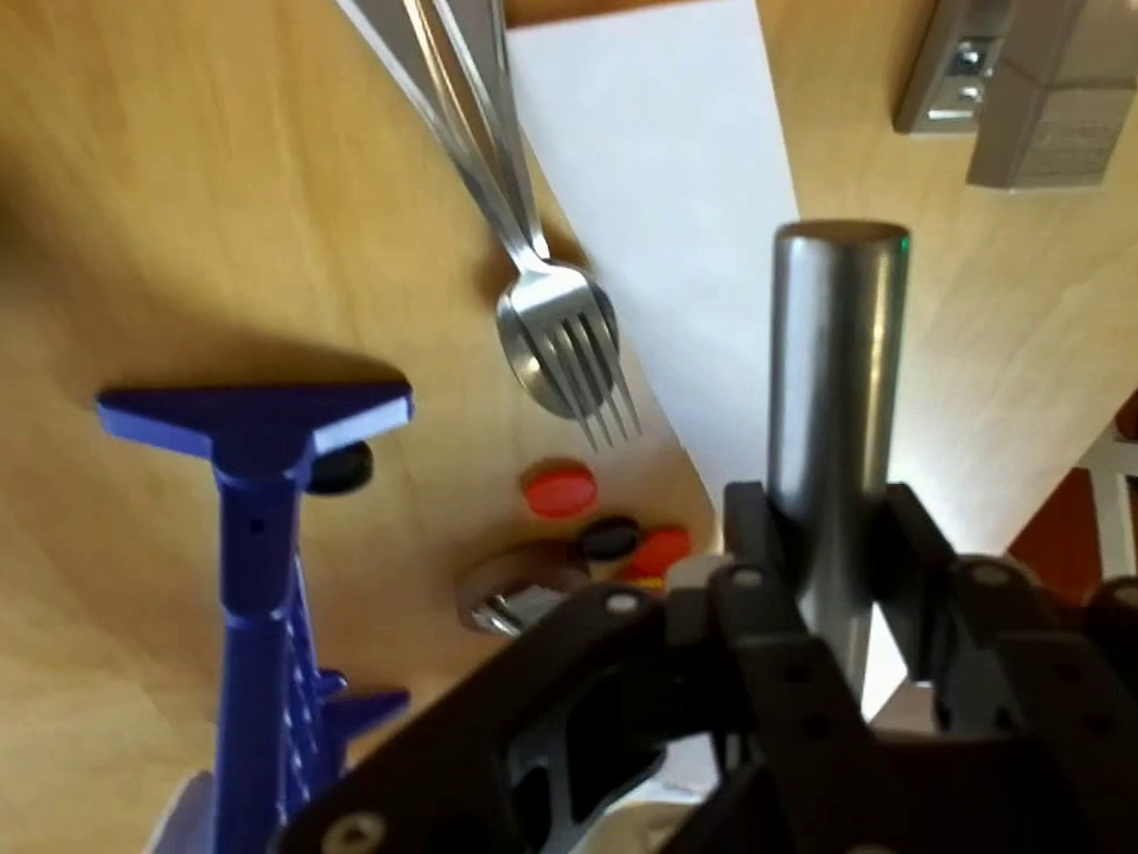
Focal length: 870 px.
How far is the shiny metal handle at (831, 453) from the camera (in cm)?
14.9
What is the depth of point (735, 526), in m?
0.153
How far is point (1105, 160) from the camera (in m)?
0.237
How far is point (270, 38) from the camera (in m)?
0.219
